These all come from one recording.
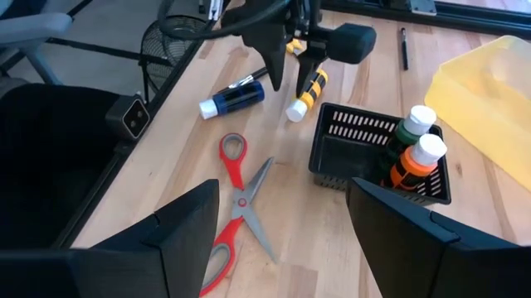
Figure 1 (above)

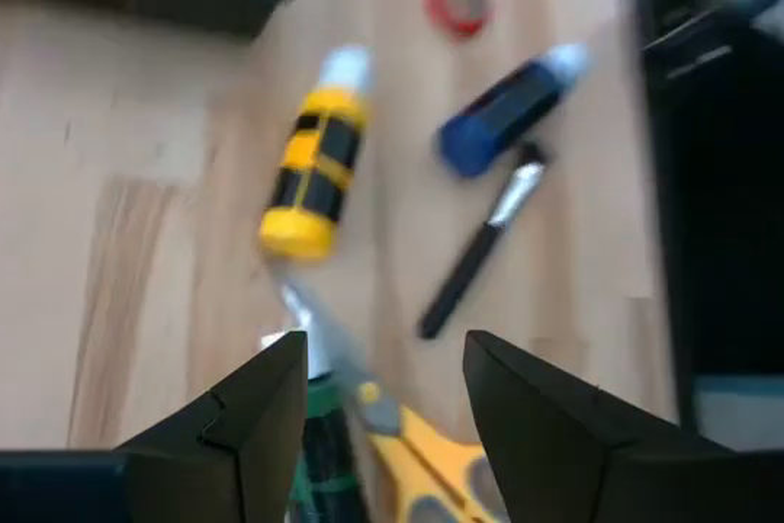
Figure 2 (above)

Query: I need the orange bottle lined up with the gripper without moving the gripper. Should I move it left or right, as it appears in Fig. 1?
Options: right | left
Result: left
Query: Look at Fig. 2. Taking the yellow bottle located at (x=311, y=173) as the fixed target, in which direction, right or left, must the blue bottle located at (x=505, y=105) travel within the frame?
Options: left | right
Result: left
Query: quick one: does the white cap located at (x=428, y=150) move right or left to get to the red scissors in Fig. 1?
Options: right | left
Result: left
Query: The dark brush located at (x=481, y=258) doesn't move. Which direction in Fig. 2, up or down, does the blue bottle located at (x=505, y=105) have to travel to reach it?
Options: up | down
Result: down
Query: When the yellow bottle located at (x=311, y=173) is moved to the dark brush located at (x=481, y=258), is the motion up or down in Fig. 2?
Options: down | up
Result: down
